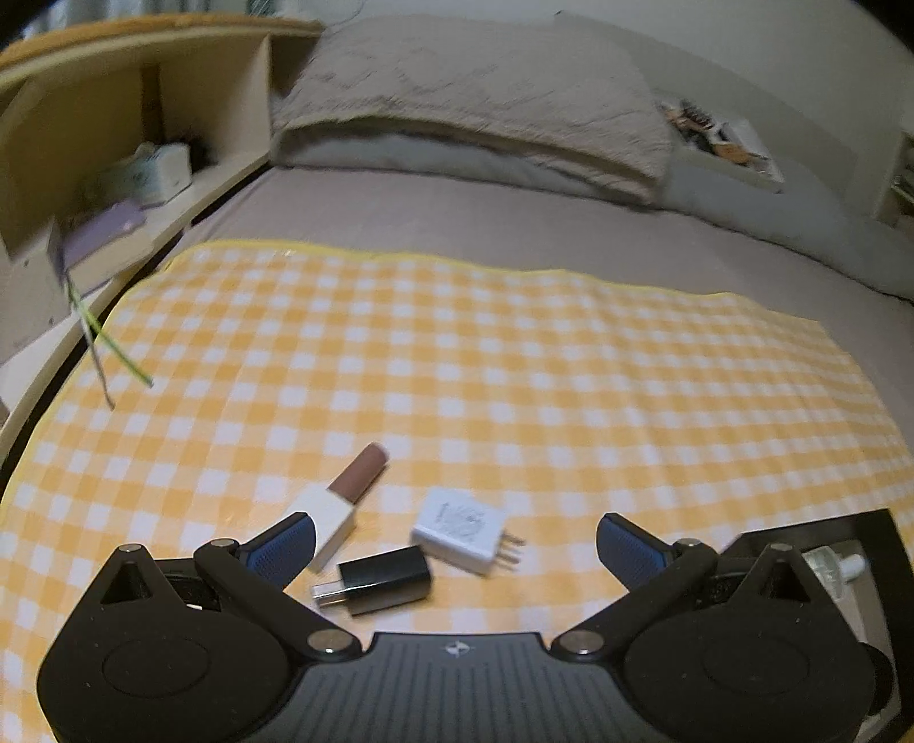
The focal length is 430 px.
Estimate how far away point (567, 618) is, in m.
0.22
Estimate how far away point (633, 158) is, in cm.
60.6
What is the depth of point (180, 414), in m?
0.26
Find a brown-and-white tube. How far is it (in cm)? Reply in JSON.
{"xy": [345, 491], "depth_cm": 23.8}
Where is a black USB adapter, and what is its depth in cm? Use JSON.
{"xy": [381, 579], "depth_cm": 19.2}
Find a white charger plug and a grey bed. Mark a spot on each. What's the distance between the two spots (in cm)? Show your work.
White charger plug: at (460, 530), depth ~ 22.5 cm
Grey bed: at (457, 223), depth ~ 54.6 cm
Gap in the image plane ~ 32.7 cm
Depth gap = 54.6 - 22.5 = 32.1 cm
Distance = sqrt(gap in the image plane**2 + depth gap**2) = sqrt(32.7**2 + 32.1**2) = 45.8 cm
